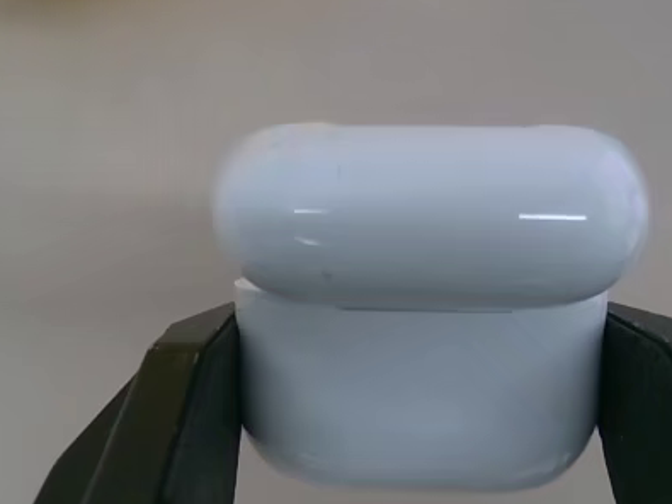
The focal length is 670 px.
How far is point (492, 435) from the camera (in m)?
0.088
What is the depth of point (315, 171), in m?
0.076
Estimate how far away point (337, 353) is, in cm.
8.7
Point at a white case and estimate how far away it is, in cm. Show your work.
Location: (426, 324)
Endpoints: (234, 306), (605, 308)
Span in the image = sqrt((605 - 234)^2 + (308 - 306)^2) = 371 px
True span: about 4.8 cm
Distance from the camera = focal length * true span / span in the image = 670 * 4.8 / 371 = 8.7 cm
